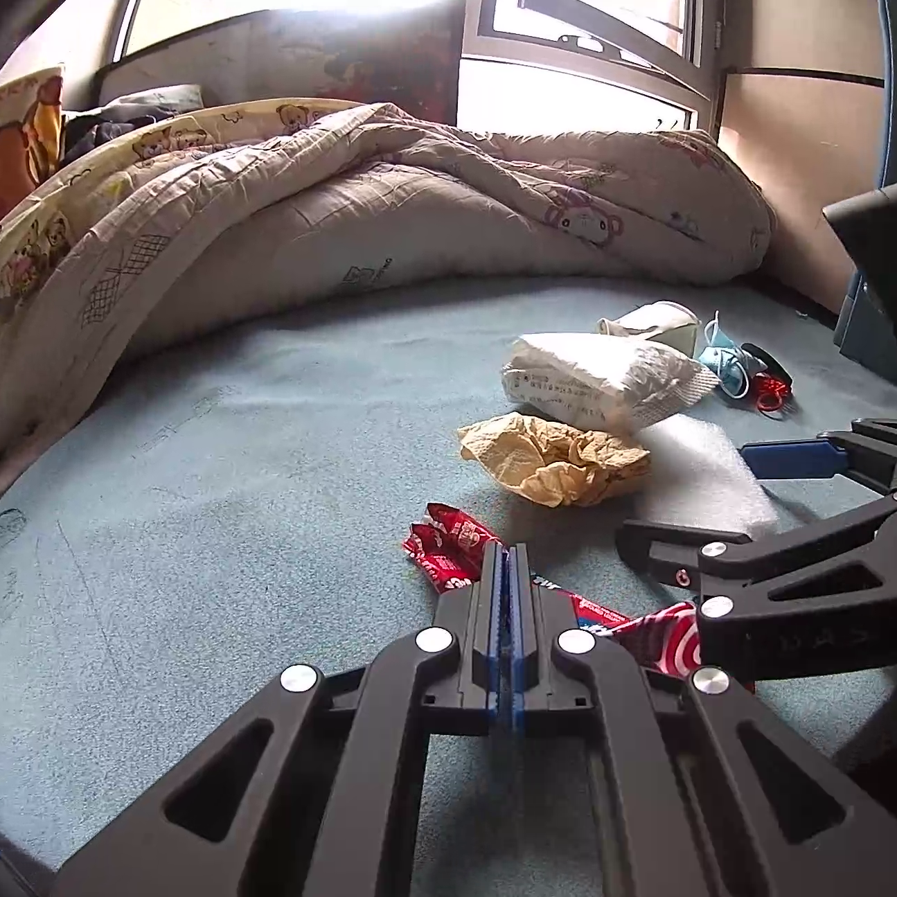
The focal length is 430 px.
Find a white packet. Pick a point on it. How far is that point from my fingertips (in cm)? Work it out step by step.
Where the fingertips would meet: at (508, 569), depth ≈ 13.1 cm
White packet: at (595, 382), depth ≈ 16.9 cm
Forward = object depth - fingertip depth = 16.9 - 13.1 = 3.8 cm
Right of the fingertips ≈ 3.5 cm
Down from the fingertips ≈ -6.5 cm
Straight-line distance = sqrt(forward^2 + right^2 + down^2) = sqrt(3.8^2 + 3.5^2 + (-6.5)^2) = 8.3 cm
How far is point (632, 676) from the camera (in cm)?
6.7
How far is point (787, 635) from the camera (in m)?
0.07
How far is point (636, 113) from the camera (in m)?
0.69
